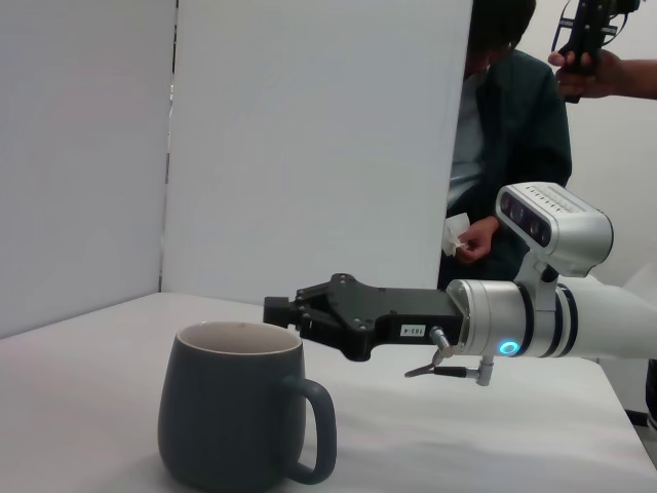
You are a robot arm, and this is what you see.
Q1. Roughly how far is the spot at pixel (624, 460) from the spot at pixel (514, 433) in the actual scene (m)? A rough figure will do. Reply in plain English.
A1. The straight-line distance between the spot at pixel (624, 460) and the spot at pixel (514, 433) is 0.08 m.

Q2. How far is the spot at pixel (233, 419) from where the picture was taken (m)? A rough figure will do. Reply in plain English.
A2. The camera is separated from the spot at pixel (233, 419) by 0.36 m.

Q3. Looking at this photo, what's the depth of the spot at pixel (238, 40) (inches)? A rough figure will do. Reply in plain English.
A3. The distance from the camera to the spot at pixel (238, 40) is 32 in.

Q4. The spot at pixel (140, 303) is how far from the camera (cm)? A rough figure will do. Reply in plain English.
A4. The spot at pixel (140, 303) appears at a camera distance of 83 cm.

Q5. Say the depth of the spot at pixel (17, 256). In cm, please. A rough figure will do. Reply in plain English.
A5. The camera is separated from the spot at pixel (17, 256) by 64 cm.

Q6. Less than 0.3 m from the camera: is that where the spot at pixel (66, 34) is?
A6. nope

